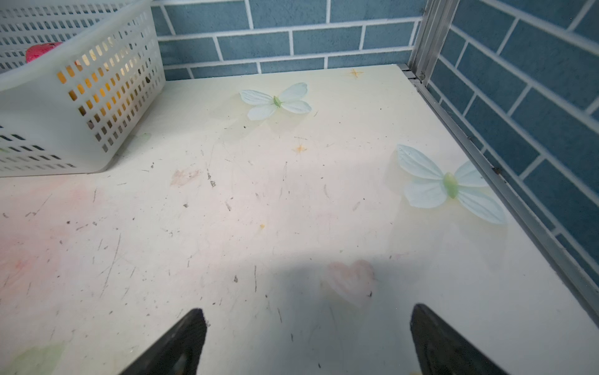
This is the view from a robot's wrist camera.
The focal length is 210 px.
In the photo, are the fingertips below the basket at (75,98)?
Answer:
Yes.
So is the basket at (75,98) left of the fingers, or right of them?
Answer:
Left, no doubt.
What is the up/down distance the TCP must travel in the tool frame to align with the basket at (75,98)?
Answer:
Nudge it 76 millimetres up.
